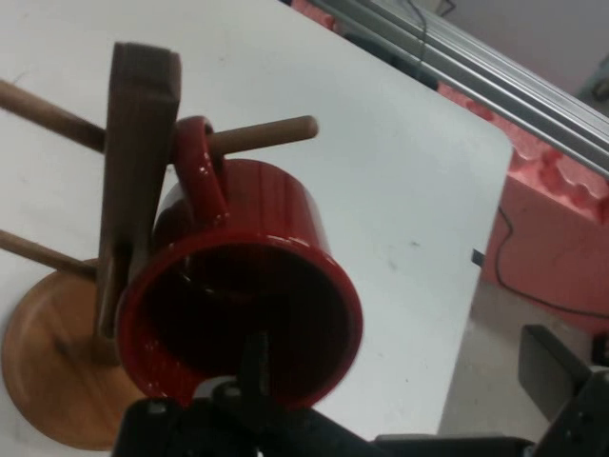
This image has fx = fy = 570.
Q: Of point (370,20) and point (15,211), which has the smaller depth?
a) point (15,211)
b) point (370,20)
A: a) point (15,211)
Q: depth of point (433,133)
a) 698 mm
b) 487 mm
A: a) 698 mm
Q: Which sits closer to the camera, point (580,223) or point (27,345), in this frame?
a) point (27,345)
b) point (580,223)
A: a) point (27,345)
Q: Point (392,203) — depth?
a) 1339 mm
b) 622 mm
c) 1964 mm
d) 912 mm
A: b) 622 mm
